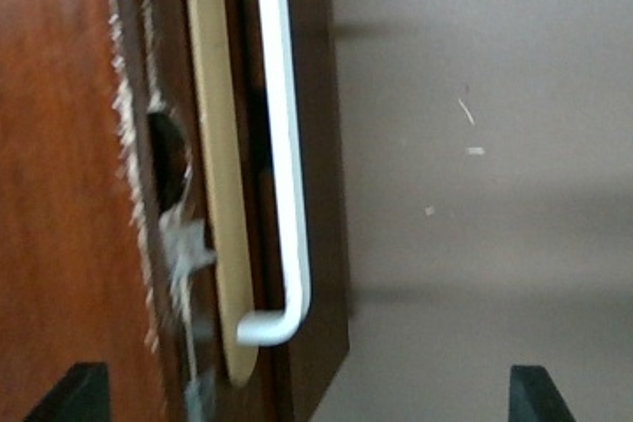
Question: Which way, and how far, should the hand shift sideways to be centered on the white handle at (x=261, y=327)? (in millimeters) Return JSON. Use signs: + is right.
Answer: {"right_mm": -28}

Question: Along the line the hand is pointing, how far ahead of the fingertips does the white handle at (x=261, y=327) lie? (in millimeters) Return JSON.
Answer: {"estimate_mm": 111}

